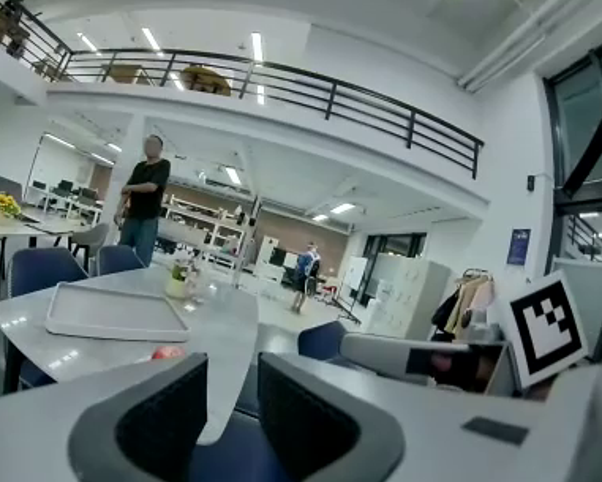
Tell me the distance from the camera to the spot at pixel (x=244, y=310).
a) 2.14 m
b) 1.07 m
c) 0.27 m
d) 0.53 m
b) 1.07 m
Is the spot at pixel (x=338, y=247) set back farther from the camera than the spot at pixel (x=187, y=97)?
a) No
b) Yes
b) Yes
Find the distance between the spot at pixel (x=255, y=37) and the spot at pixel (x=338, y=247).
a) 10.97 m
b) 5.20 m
b) 5.20 m
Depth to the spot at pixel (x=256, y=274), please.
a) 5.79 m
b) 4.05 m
a) 5.79 m
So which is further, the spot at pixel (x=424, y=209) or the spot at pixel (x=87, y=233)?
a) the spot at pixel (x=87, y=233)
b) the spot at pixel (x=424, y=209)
b) the spot at pixel (x=424, y=209)
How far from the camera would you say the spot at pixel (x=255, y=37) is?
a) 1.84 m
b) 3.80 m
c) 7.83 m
b) 3.80 m
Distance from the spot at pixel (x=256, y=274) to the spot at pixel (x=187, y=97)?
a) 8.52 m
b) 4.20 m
b) 4.20 m
